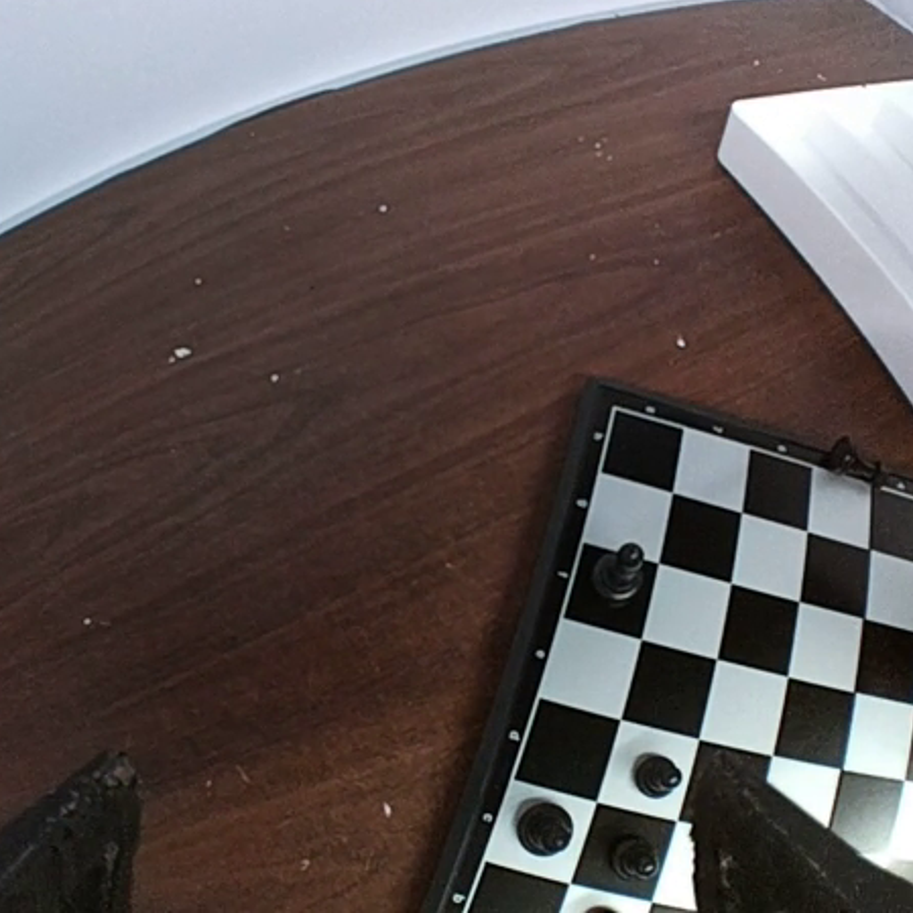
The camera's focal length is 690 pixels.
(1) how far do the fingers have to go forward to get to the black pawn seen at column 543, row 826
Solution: 7.4 cm more.
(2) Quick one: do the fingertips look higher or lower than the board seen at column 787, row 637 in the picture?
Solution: In the picture, the fingertips appear lower than the board seen at column 787, row 637.
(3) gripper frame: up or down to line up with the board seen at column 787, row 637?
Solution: Move down.
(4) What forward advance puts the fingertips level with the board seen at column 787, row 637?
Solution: About 12.2 cm along the axis.
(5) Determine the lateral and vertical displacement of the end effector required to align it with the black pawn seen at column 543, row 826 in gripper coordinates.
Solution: It's 4.4 cm right and 11.9 cm down.
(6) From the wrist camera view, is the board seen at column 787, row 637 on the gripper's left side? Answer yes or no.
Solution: no
